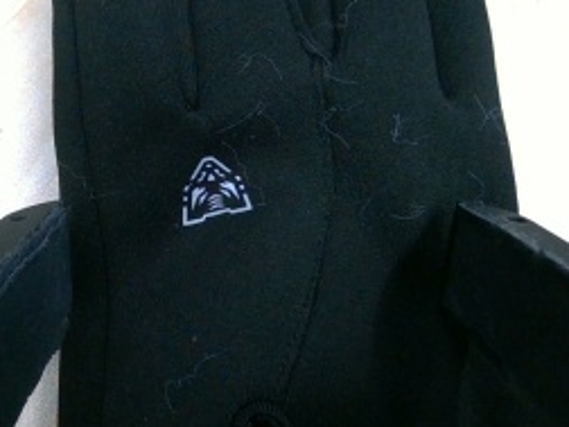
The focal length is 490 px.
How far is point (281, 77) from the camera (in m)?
0.109
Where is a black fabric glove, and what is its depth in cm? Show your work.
Location: (278, 125)
Edge pixels: (63, 198), (512, 196)
Apparent size = sqrt((512 - 63)**2 + (198 - 196)**2) = 449 px
Physical size ~ 9.4 cm
Depth = focal length * physical size / apparent size = 490 * 9.4 / 449 = 10.3 cm
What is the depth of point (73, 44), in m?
0.111
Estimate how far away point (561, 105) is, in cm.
13.5
